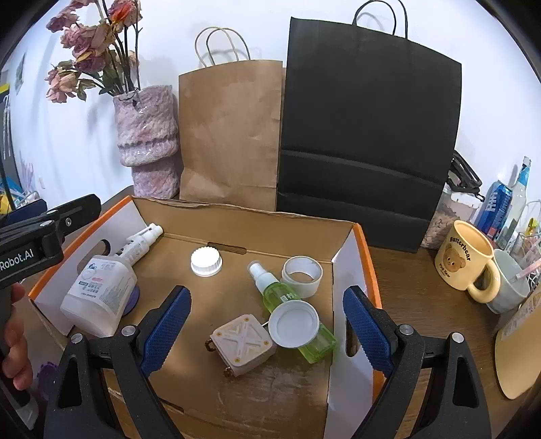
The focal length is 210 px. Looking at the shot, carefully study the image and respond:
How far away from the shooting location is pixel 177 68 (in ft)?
0.990

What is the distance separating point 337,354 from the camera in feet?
0.506

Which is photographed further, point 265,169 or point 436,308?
point 265,169

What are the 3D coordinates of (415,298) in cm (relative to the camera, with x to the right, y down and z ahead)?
(19.5, 9.2, 21.1)

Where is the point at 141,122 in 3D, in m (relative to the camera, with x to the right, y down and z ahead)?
(-0.219, -0.184, 0.276)

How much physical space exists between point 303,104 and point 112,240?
0.311m

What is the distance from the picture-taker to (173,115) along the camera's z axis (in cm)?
33.7

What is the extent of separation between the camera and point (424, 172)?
0.219 m

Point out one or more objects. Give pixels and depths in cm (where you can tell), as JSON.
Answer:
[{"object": "black paper bag", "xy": [368, 134], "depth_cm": 22.2}, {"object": "square beige gadget", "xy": [242, 343], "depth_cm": 14.4}, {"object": "green spray bottle", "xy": [277, 294], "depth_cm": 18.9}, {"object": "open cardboard box", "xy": [236, 215], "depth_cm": 25.1}, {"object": "round white lid", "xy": [293, 324], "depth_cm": 15.0}, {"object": "yellow bear mug", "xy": [468, 260]}]

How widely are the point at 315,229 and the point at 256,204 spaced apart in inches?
5.51

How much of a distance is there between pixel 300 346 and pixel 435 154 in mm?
286

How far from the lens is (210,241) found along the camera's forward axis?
11.25 inches

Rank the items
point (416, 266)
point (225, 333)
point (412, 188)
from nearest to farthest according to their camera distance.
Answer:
point (225, 333) < point (412, 188) < point (416, 266)

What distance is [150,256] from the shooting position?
26.0 centimetres

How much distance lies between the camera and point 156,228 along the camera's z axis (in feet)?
0.917

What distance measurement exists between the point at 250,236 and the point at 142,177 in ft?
0.862

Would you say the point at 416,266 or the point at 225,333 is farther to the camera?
the point at 416,266

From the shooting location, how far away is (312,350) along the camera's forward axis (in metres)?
0.149
